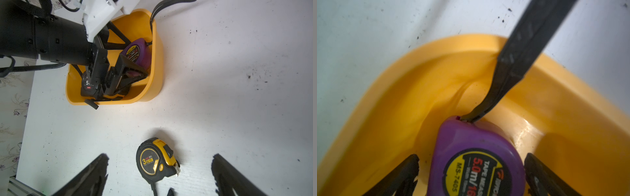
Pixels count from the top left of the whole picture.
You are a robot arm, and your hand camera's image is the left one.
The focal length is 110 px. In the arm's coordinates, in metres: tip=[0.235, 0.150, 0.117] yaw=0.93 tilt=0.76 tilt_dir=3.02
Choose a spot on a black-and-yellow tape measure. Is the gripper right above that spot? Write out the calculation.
Black-and-yellow tape measure: at (155, 161)
Going straight down, the gripper lands at: (184, 139)
Gap right in the picture ≈ -0.039 m
Gap up in the picture ≈ -0.031 m
Picture right, in the arm's axes = (cos(yaw), sin(yaw)) = (cos(0.93), sin(0.93)) = (0.598, 0.802)
Picture up, in the arm's axes = (-sin(yaw), cos(yaw)) = (-0.802, 0.598)
Move = gap right × picture right + gap up × picture up = -0.039 × (0.598, 0.802) + (-0.031) × (-0.802, 0.598) = (0.002, -0.050) m
Target = tip + move = (0.235, 0.150) + (0.002, -0.050) = (0.237, 0.100) m
Length of the move = √(0.002² + (-0.050)²) = 0.050 m
Lined up (within 0.02 m)? 0.050 ≥ 0.02, so no
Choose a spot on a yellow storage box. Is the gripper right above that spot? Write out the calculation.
Yellow storage box: at (157, 67)
Going straight down, the gripper lands at: (184, 139)
Gap right in the picture ≈ -0.031 m
Gap up in the picture ≈ 0.109 m
Picture right, in the arm's axes = (cos(yaw), sin(yaw)) = (cos(0.93), sin(0.93)) = (0.598, 0.802)
Picture up, in the arm's axes = (-sin(yaw), cos(yaw)) = (-0.802, 0.598)
Move = gap right × picture right + gap up × picture up = -0.031 × (0.598, 0.802) + 0.109 × (-0.802, 0.598) = (-0.106, 0.040) m
Target = tip + move = (0.235, 0.150) + (-0.106, 0.040) = (0.129, 0.190) m
Length of the move = √((-0.106)² + 0.040²) = 0.113 m
Lined up (within 0.02 m)? 0.113 ≥ 0.02, so no
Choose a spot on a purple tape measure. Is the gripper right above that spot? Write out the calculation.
Purple tape measure: at (143, 50)
Going straight down, the gripper lands at: (184, 139)
Gap right in the picture ≈ -0.068 m
Gap up in the picture ≈ 0.156 m
Picture right, in the arm's axes = (cos(yaw), sin(yaw)) = (cos(0.93), sin(0.93)) = (0.598, 0.802)
Picture up, in the arm's axes = (-sin(yaw), cos(yaw)) = (-0.802, 0.598)
Move = gap right × picture right + gap up × picture up = -0.068 × (0.598, 0.802) + 0.156 × (-0.802, 0.598) = (-0.166, 0.039) m
Target = tip + move = (0.235, 0.150) + (-0.166, 0.039) = (0.069, 0.189) m
Length of the move = √((-0.166)² + 0.039²) = 0.171 m
Lined up (within 0.02 m)? 0.171 ≥ 0.02, so no
